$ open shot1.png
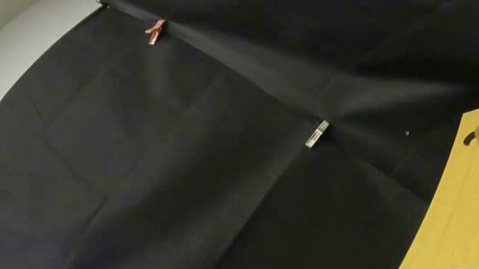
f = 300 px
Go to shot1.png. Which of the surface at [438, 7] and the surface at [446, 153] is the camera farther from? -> surface at [446, 153]
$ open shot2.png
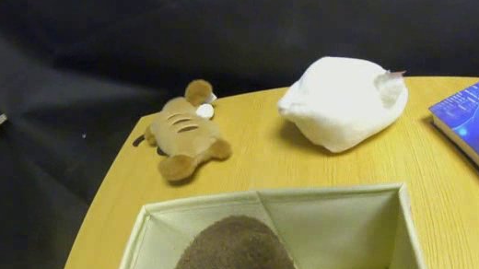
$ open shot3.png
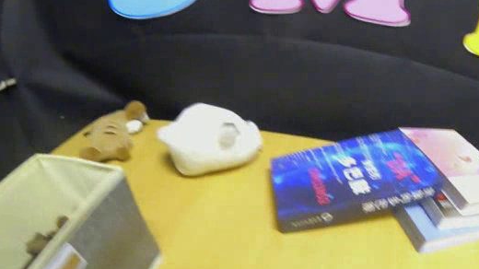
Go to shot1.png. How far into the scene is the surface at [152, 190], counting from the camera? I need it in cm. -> 88.4
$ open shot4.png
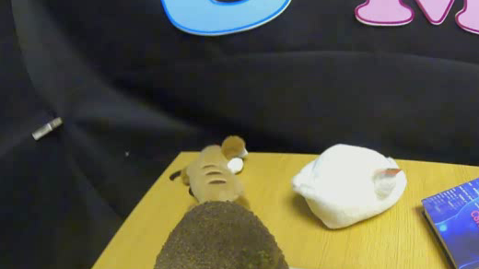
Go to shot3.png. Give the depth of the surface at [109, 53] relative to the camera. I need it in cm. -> 84.8
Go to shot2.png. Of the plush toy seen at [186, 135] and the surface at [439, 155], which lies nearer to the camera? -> surface at [439, 155]
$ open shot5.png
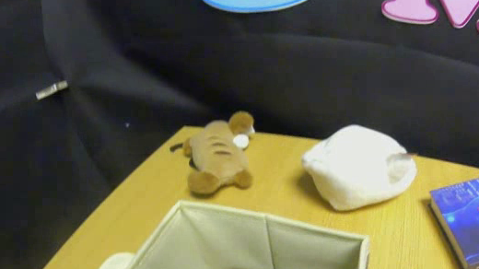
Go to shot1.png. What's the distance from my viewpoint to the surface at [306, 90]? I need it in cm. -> 92.6
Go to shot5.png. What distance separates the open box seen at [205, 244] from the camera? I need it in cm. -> 29.2
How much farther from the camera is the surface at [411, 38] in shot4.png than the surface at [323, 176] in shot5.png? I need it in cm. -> 8.5
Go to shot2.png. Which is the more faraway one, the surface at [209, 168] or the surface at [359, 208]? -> surface at [209, 168]
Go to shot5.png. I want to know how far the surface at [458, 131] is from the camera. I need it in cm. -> 58.3
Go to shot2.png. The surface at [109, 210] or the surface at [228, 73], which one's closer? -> surface at [109, 210]
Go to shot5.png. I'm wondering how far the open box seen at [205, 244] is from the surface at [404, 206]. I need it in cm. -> 35.7
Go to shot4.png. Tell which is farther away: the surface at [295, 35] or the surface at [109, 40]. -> surface at [109, 40]
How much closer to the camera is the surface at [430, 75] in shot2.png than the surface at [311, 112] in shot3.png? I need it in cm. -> 16.8
